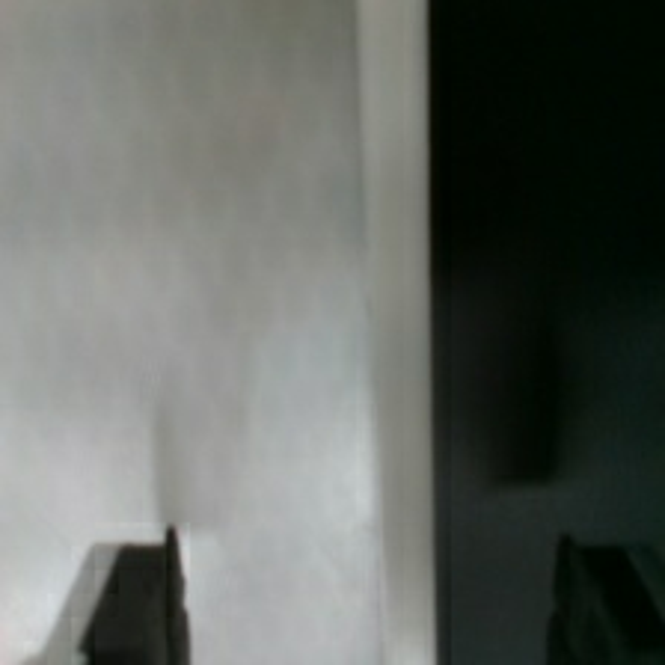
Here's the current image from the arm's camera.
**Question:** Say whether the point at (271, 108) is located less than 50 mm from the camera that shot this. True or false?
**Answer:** false

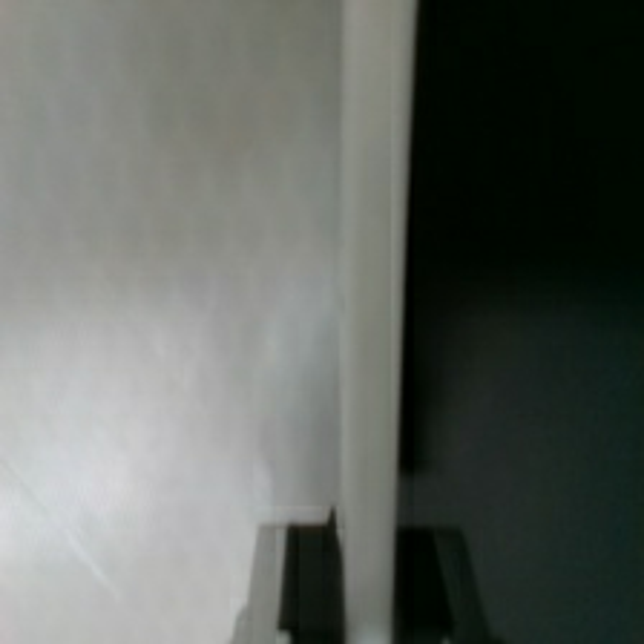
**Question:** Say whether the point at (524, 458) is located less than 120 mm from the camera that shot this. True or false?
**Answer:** true

